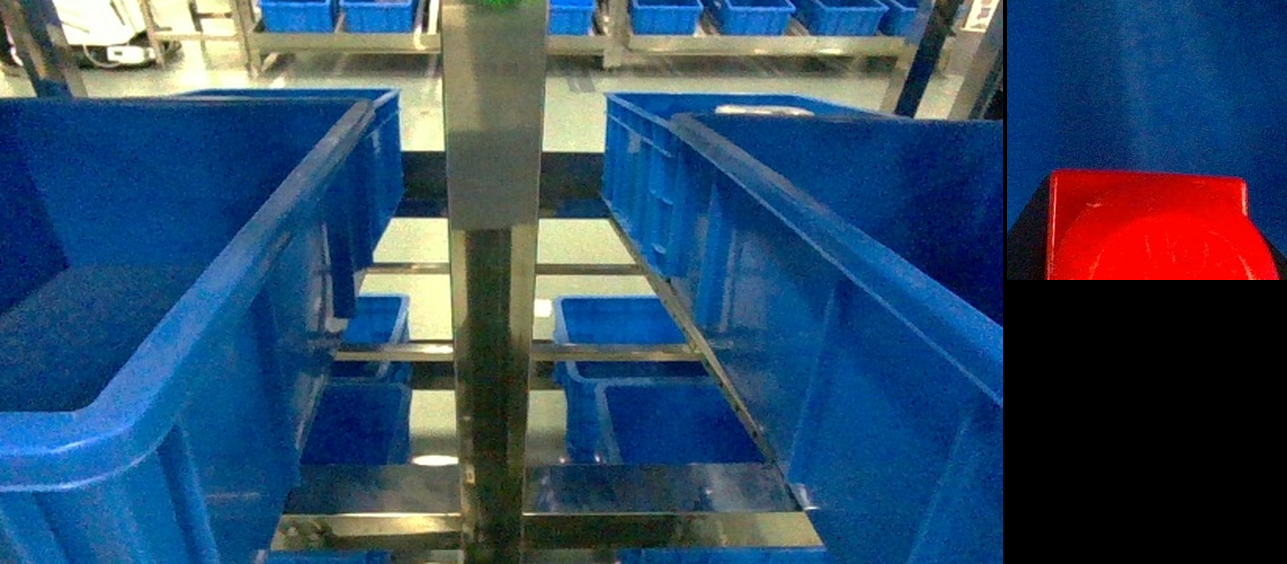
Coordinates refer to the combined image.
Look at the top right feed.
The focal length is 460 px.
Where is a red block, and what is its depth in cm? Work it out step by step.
Location: (1157, 263)
Edges: (1045, 262), (1273, 262)
Apparent size = 1273 - 1045 = 228 px
True size ~ 3.3 cm
Depth = focal length * true size / apparent size = 460 * 3.3 / 228 = 6.7 cm
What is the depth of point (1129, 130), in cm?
39.4
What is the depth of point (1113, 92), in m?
0.419
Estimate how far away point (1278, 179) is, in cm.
33.6
